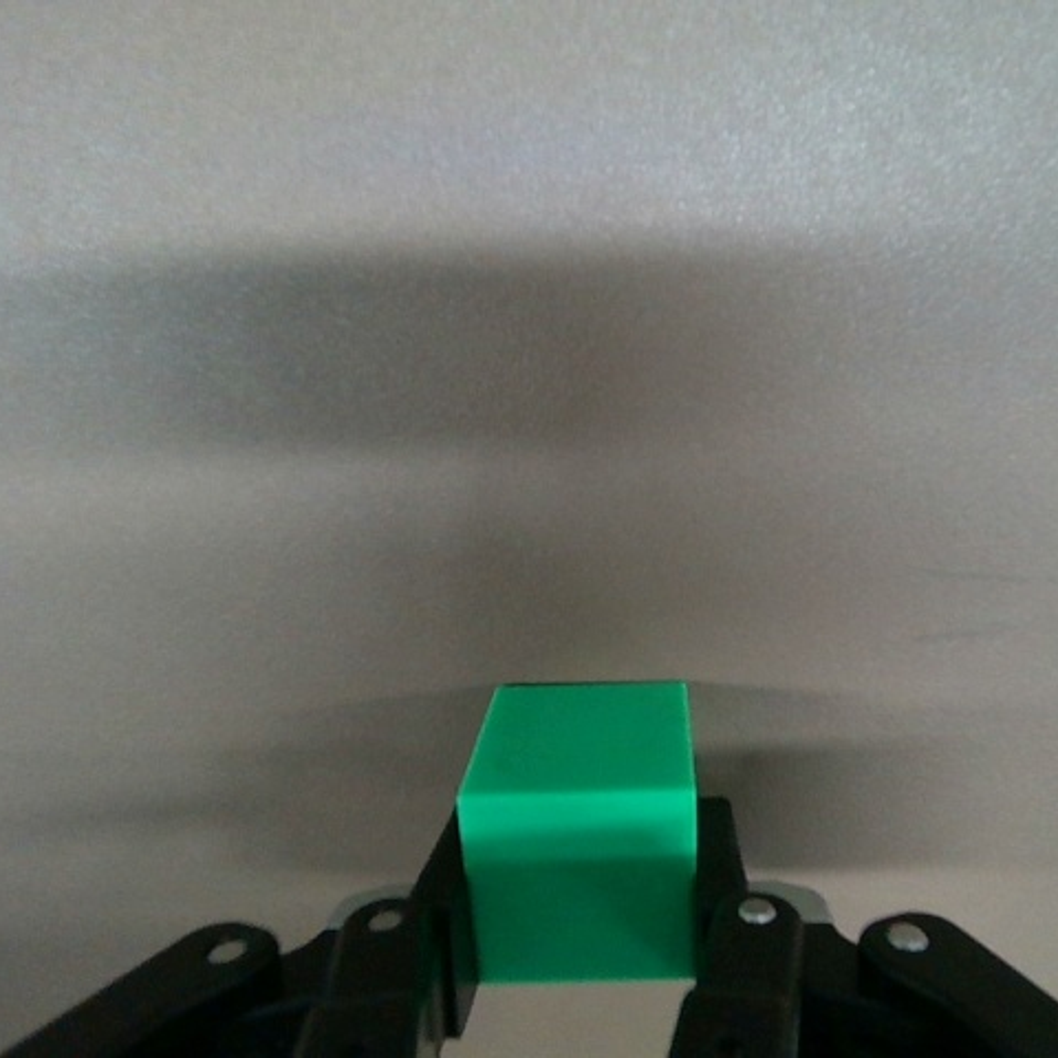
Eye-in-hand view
How wide does the small bright green cube measure? In inches, please.
Answer:
1.3 inches.
What is the depth value of the small bright green cube? In inches, please.
Answer:
4.9 inches.
